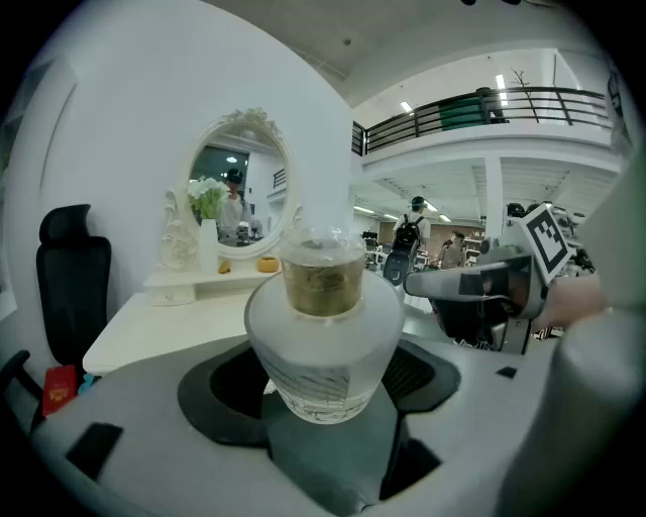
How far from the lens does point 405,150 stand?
2.186m

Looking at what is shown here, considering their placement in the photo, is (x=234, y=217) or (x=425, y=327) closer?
(x=234, y=217)

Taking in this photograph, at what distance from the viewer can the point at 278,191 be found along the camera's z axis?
0.720 m

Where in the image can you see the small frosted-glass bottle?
[324,337]

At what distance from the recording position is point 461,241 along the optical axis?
2.234 metres

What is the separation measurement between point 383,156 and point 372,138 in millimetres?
820

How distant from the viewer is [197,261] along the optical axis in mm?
476

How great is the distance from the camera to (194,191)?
38.1 centimetres

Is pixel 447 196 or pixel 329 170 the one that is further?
pixel 447 196

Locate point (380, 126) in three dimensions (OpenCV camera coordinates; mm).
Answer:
(1271, -3007, 2700)

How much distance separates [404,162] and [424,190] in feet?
5.545

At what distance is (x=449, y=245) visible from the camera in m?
2.266

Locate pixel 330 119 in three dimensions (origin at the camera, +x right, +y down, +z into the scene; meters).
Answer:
(0.043, -0.923, 0.800)

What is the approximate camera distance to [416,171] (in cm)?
240.8

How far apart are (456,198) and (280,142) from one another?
15.933 feet

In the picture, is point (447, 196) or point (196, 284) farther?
point (447, 196)

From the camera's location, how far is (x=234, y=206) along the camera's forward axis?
62.6 cm

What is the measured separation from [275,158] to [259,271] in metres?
0.568
